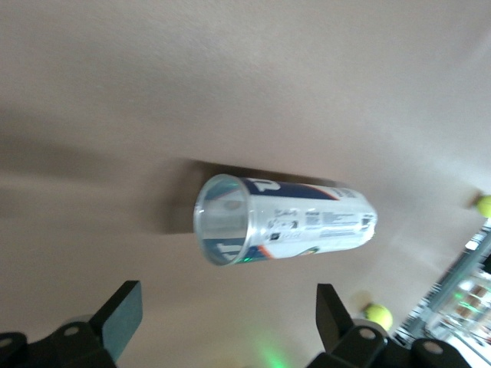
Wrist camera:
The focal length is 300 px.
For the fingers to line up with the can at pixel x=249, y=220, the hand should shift 12 millimetres to the right.
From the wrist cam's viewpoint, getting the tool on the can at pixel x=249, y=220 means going up.
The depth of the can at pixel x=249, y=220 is 225 millimetres.
